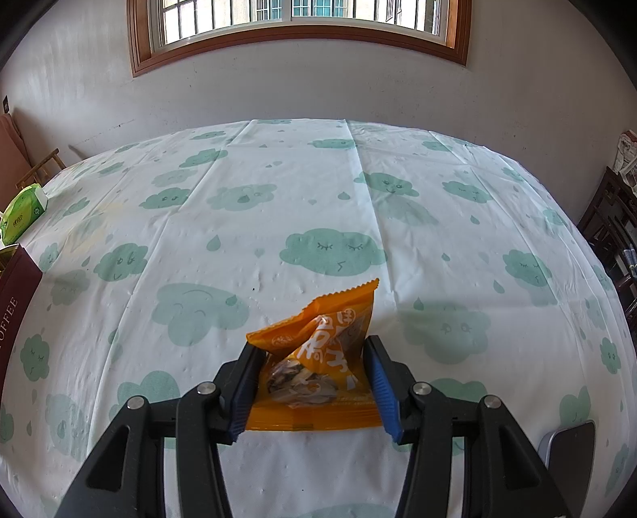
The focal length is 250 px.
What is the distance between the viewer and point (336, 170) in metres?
0.26

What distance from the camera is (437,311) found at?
140 millimetres

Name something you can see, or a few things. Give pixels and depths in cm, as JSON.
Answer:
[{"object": "orange packet", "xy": [321, 359], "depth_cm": 9.0}, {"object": "tablecloth", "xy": [317, 197], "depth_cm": 21.9}]

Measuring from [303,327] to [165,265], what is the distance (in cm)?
12.6

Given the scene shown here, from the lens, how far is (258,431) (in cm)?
9.2

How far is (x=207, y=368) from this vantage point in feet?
0.37

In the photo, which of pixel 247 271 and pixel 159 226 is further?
pixel 159 226

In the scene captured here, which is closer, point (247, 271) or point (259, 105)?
point (247, 271)

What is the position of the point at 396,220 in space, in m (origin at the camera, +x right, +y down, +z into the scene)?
(0.065, -0.033, 0.199)

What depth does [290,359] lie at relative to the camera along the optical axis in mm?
92

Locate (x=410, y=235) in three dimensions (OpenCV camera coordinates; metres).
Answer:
(0.073, -0.020, 0.187)

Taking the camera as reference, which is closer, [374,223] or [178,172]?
[374,223]

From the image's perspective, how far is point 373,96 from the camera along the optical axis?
87.6 cm

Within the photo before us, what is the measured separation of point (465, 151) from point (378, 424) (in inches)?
17.45

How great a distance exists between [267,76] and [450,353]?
3.690 feet

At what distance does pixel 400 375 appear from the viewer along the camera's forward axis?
0.259 feet

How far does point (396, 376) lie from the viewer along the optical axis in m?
0.08

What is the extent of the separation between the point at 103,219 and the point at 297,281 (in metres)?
0.25
